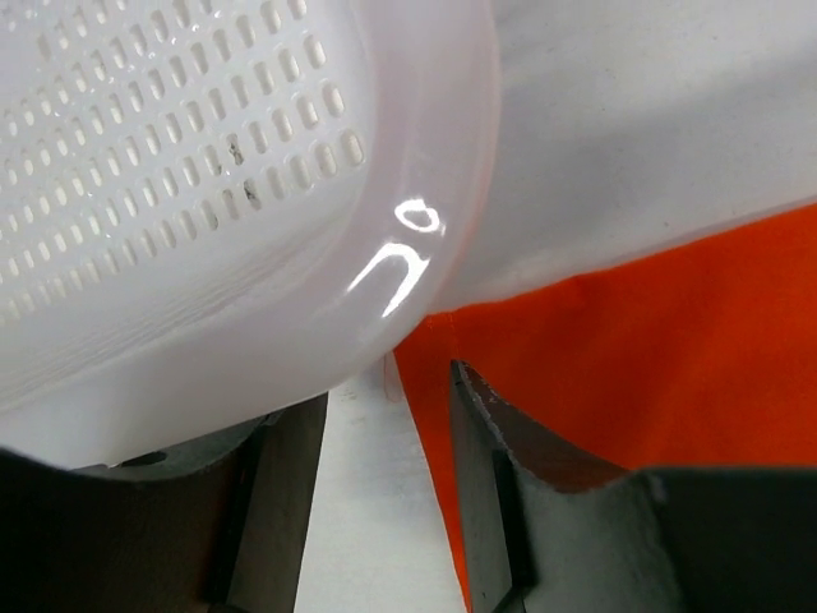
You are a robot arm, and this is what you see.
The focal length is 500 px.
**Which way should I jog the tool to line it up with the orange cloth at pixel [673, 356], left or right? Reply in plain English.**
With respect to the fingers, the orange cloth at pixel [673, 356] is located on the right.

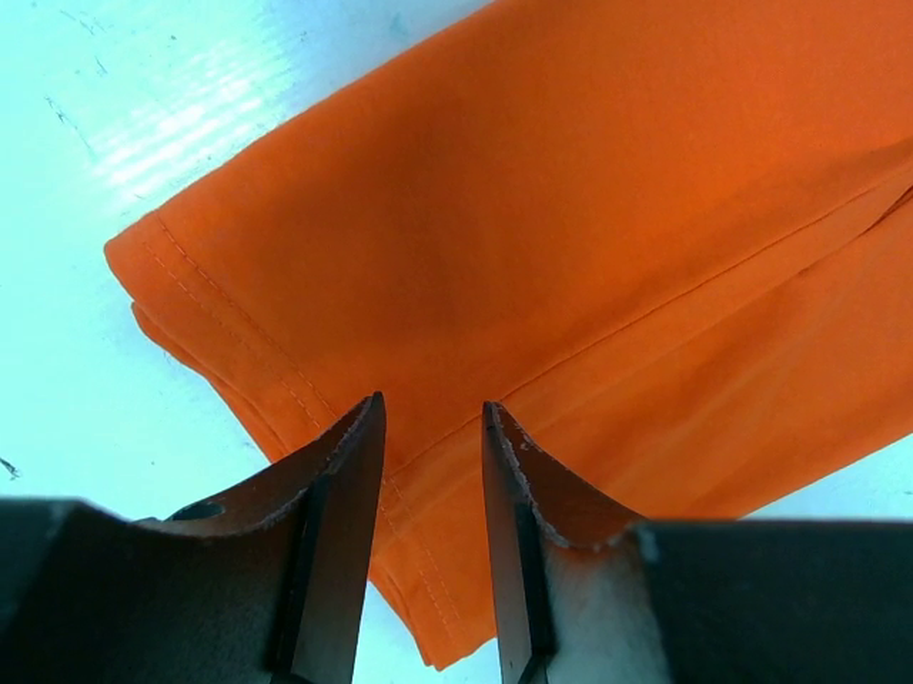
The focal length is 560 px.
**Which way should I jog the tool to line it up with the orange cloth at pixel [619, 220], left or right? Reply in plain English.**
With respect to the fingers, the orange cloth at pixel [619, 220] is located on the right.

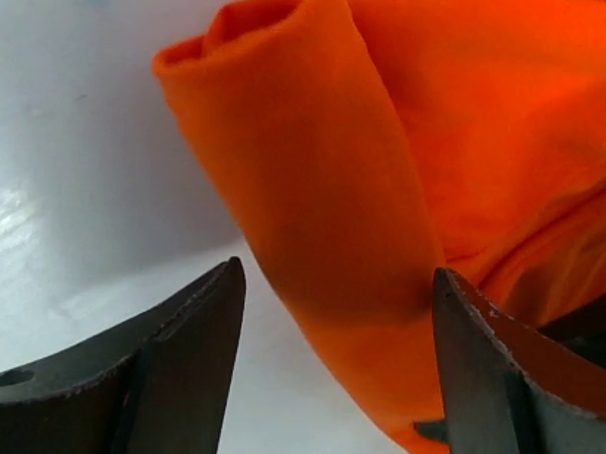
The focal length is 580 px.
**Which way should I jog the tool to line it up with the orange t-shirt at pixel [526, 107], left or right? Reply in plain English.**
With respect to the fingers, the orange t-shirt at pixel [526, 107] is located on the right.

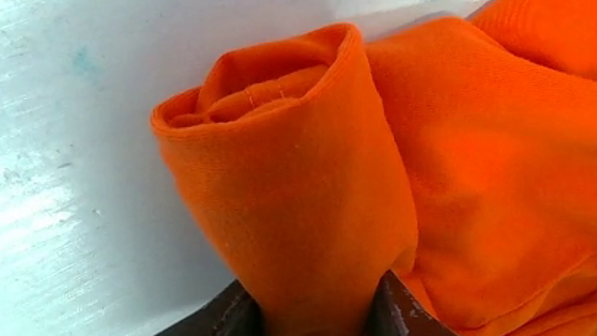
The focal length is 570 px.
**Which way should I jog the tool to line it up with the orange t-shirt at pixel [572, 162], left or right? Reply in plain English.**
With respect to the fingers, the orange t-shirt at pixel [572, 162] is located on the right.

